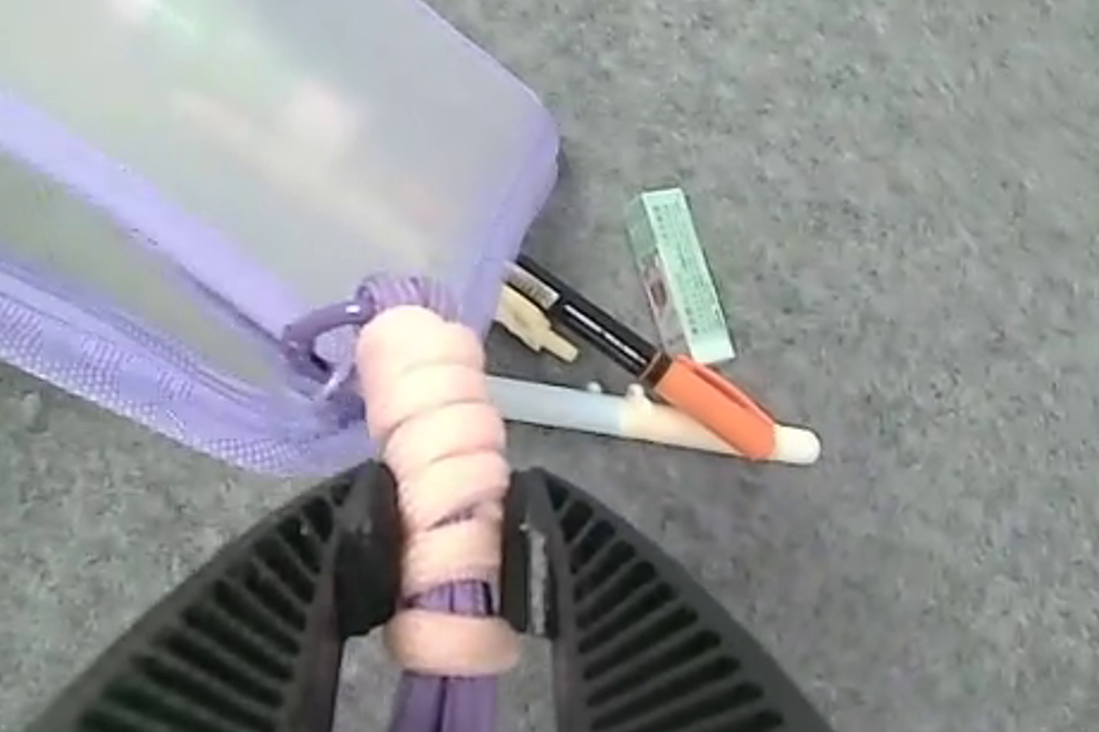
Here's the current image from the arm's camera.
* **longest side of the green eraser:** 5.8 cm
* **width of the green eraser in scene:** 2.2 cm
